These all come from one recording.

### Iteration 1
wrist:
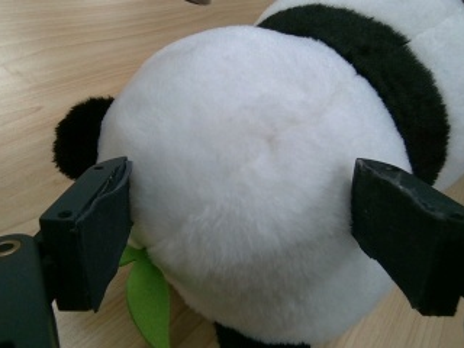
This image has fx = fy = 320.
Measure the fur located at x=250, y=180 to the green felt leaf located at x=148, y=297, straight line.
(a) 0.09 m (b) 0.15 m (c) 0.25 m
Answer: a
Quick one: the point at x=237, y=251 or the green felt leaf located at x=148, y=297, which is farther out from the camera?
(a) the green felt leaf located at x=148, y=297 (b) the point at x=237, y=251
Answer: a
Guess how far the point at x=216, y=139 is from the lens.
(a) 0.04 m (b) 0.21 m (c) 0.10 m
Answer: c
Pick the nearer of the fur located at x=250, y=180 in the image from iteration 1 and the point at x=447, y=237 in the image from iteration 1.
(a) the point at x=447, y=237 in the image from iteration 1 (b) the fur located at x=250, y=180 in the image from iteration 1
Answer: a

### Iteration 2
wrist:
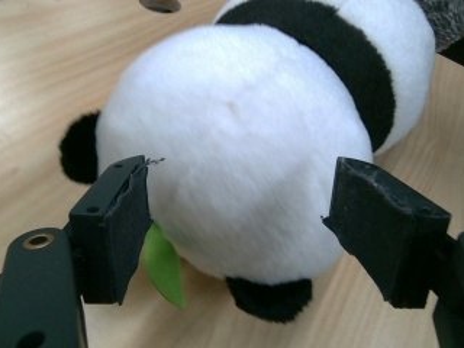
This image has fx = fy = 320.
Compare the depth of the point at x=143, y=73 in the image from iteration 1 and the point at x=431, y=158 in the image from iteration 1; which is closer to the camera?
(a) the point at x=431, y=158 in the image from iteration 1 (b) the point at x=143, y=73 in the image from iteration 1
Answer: b
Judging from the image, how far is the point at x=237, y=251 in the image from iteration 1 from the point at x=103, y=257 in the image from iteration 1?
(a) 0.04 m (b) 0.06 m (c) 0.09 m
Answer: a
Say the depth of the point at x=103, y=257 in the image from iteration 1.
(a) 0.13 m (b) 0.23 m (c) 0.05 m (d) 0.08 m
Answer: d
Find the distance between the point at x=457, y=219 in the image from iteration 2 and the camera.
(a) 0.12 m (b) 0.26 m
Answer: b
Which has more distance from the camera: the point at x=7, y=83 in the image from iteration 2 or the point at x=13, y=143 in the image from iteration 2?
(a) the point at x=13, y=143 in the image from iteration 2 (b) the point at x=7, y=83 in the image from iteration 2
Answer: b
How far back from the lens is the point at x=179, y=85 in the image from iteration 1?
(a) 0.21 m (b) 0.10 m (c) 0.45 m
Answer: b
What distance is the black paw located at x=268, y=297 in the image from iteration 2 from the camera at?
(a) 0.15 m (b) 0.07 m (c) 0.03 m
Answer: a
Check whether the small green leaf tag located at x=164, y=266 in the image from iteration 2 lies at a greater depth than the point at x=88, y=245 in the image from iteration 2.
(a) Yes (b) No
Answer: a
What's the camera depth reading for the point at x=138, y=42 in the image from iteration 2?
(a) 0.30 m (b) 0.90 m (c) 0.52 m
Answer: a
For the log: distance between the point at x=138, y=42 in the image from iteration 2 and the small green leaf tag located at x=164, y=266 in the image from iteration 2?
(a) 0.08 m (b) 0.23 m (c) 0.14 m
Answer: b
